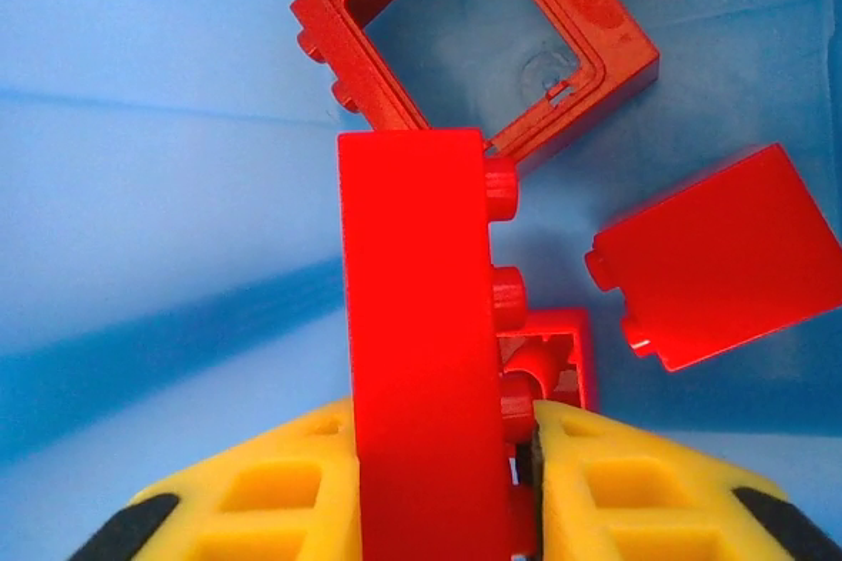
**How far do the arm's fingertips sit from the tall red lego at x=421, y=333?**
31 millimetres

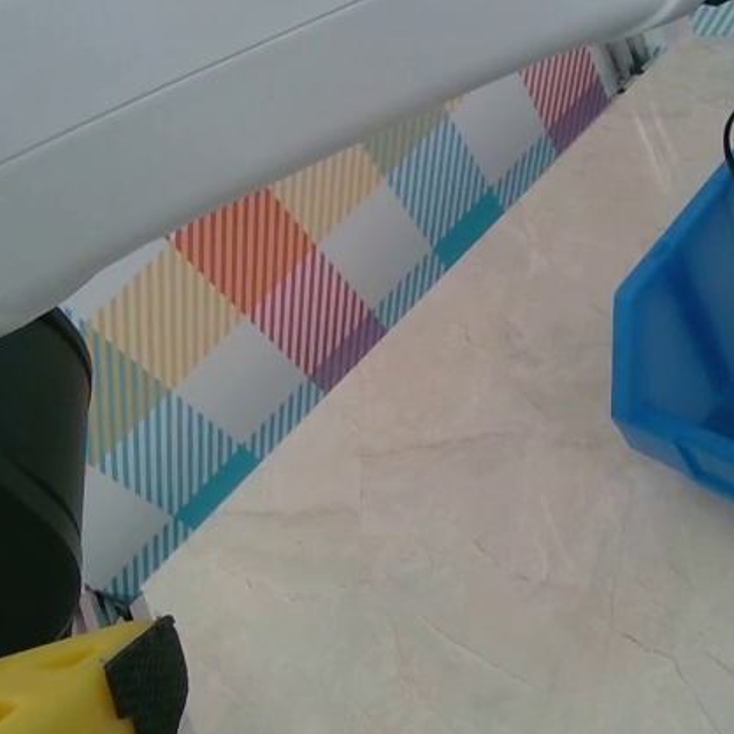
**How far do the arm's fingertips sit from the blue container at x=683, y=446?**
258 millimetres

